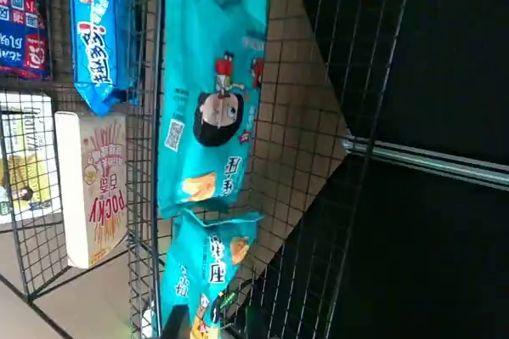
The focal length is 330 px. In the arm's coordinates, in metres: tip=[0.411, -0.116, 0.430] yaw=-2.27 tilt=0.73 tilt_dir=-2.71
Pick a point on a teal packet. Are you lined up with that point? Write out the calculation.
Teal packet: pixel (215, 37)
Going straight down, the gripper lands at: (85, 192)
Offset right in the picture: about 0.028 m
Offset up in the picture: about 0.123 m
Picture right, in the arm's axes = (cos(yaw), sin(yaw)) = (cos(-2.27), sin(-2.27)) = (-0.644, -0.765)
Picture up, in the arm's axes = (-sin(yaw), cos(yaw)) = (0.765, -0.644)
Move = offset right * picture right + offset up * picture up = 0.028 * (-0.644, -0.765) + 0.123 * (0.765, -0.644) = (0.076, -0.101) m
Goal = tip + move = (0.411, -0.116) + (0.076, -0.101) = (0.487, -0.217) m
Length of the move = sqrt(0.076^2 + (-0.101)^2) = 0.126 m
Lined up (within 0.02 m)? 0.126 >= 0.02, so no
